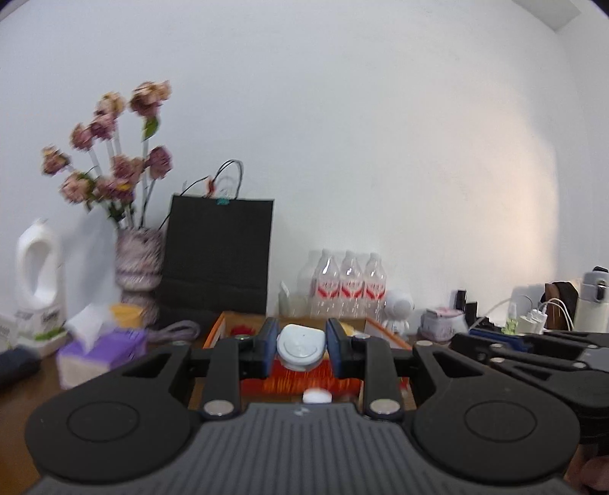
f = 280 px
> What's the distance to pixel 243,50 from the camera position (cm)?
About 71.2 cm.
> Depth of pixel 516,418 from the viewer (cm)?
About 4.4 cm.
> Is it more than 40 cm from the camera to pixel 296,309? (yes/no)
Yes.
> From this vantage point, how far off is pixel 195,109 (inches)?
About 27.9 in.
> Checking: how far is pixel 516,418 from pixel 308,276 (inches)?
About 28.1 in.
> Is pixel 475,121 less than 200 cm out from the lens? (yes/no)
Yes.
